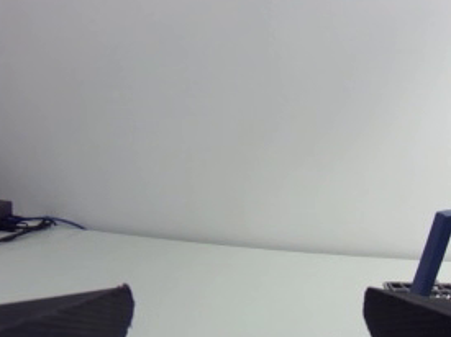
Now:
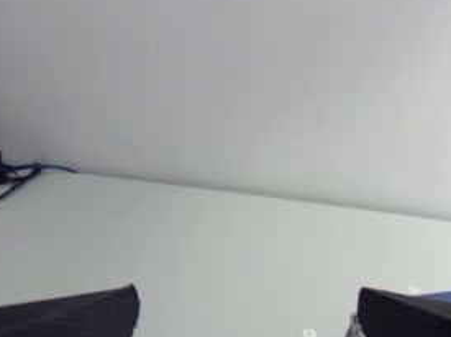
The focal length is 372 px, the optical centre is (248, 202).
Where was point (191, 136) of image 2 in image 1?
[200, 190]
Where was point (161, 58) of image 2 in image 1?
[172, 114]
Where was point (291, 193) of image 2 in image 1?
[300, 245]
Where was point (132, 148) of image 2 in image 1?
[142, 203]
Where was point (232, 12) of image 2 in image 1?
[236, 70]
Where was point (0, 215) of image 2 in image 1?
[7, 254]
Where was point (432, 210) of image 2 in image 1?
hidden
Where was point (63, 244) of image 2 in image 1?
[72, 276]
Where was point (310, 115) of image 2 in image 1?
[313, 163]
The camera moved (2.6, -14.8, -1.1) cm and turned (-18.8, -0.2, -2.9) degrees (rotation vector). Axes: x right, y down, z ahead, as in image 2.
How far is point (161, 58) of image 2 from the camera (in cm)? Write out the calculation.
Match in image 1: (172, 114)
Lens distortion: too large to triangulate
Estimated depth ≈ 66.6 cm
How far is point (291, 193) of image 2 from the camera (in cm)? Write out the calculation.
Match in image 1: (300, 245)
Lens distortion: small
Corrected for the turn = (300, 245) rotated by (18.8, 0.2, 2.9) degrees = (303, 124)
Shift in y = 124 - 193 = -69 px
Pixels from centre = 124 - 202 = -78 px
Depth = (focal length × move down - pixels from centre × move ahead) / shift = (372 × (-14.8) - (-78) × (-1.1)) / (-69) = (-5505.6 - 85.8) / (-69) = -5591.4 / (-69) = 81.0 cm
